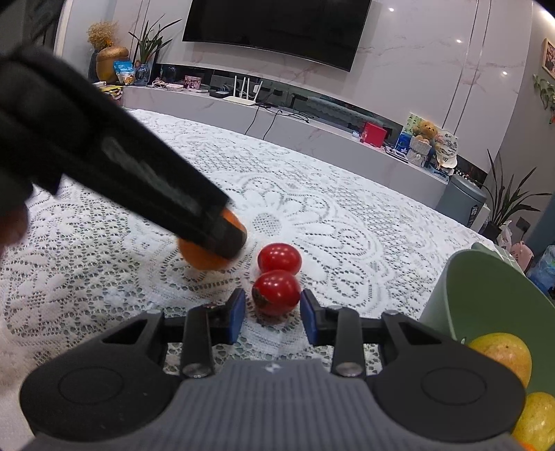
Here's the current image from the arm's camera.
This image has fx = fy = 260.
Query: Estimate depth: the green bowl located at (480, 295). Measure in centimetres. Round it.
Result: The camera is 15 cm from the green bowl located at (480, 295).
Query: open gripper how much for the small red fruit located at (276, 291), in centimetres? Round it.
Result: I'd estimate 3 cm.
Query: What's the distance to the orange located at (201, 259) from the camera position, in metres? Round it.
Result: Somewhere near 0.15 m.
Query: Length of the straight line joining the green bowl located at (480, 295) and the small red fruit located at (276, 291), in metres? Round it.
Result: Just about 0.16 m.
